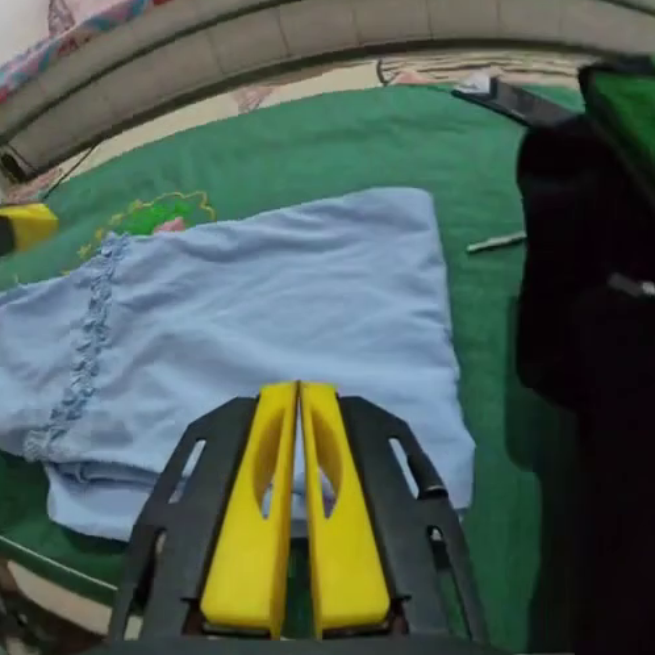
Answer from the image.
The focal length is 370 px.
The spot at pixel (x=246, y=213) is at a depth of 57 centimeters.
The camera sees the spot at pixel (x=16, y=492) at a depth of 35 centimeters.
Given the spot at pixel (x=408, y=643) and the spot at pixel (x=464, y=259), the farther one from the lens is the spot at pixel (x=464, y=259).
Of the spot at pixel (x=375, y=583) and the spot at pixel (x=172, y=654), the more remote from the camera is the spot at pixel (x=375, y=583).
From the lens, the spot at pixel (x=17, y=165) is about 127 centimeters away.
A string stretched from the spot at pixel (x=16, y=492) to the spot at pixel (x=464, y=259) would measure 63 centimeters.
